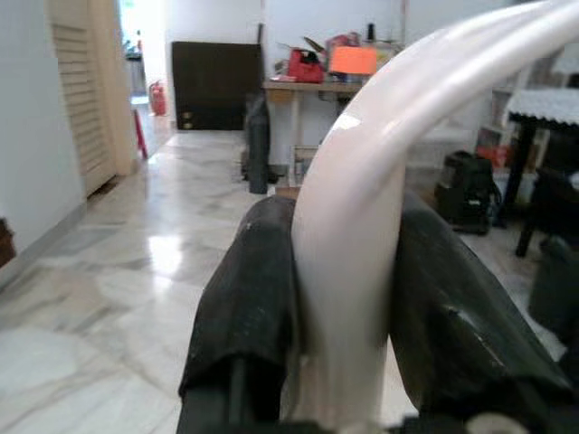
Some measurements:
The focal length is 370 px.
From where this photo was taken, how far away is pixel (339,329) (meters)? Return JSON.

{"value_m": 0.070}

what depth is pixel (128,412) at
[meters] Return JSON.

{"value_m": 0.879}

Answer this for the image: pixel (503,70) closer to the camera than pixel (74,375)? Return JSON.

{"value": true}

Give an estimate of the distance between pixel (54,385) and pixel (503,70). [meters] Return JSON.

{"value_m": 1.181}

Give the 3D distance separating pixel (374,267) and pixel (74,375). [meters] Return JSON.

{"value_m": 1.157}

